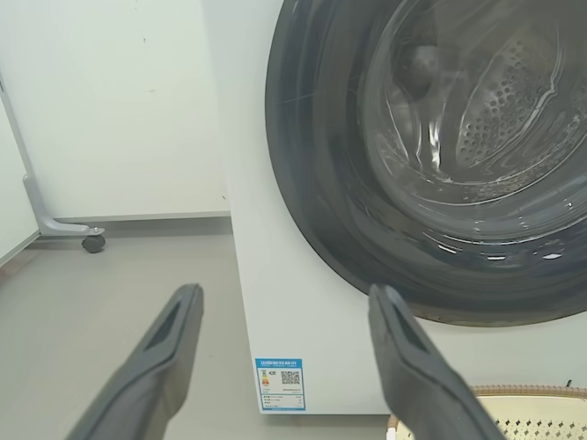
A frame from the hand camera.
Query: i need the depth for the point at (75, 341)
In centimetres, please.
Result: Looks like 85.3 cm.
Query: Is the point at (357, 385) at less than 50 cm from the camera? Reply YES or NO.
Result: NO
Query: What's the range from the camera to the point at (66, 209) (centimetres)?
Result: Around 124.2 cm.
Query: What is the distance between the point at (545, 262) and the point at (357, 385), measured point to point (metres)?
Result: Approximately 0.284 m.
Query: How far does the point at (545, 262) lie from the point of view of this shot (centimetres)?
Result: I'd say 46.3 cm.
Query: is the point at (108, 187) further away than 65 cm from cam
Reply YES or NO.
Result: YES
